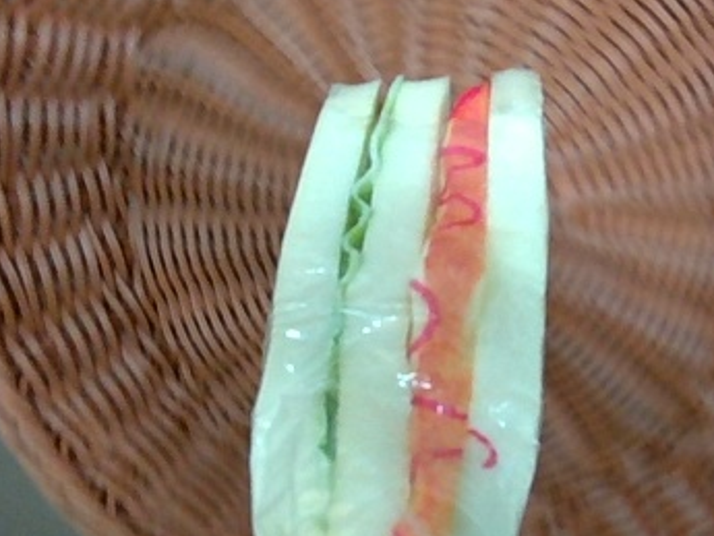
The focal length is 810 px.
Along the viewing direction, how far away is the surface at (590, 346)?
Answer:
Around 0.260 metres.
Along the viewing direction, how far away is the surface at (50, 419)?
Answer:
Around 0.261 metres.
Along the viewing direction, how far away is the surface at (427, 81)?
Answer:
Around 0.175 metres.
